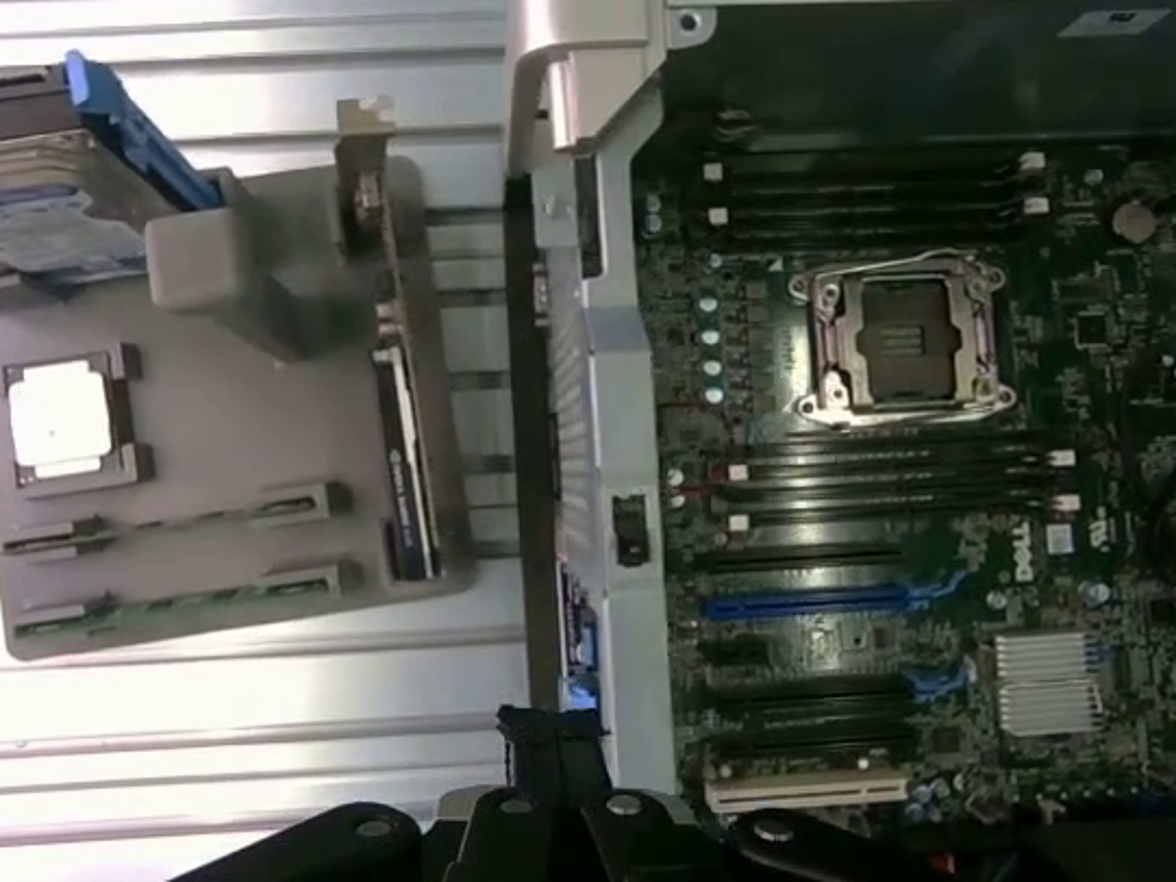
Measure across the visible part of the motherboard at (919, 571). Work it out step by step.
Actual size ≈ 30.6 cm
Edge pixels: (919, 150), (919, 824)
Size in the image = 824 − 150 = 674 px
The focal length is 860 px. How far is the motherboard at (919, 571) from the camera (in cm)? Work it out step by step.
Distance = focal length × actual size / size in the image = 860 × 30.6 / 674 = 39.0 cm
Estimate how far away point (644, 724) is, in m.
0.23
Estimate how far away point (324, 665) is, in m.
0.40
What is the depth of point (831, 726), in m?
0.38
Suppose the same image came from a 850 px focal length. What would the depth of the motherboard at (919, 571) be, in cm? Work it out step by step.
Distance = focal length × actual size / size in the image = 850 × 30.6 / 674 = 38.6 cm
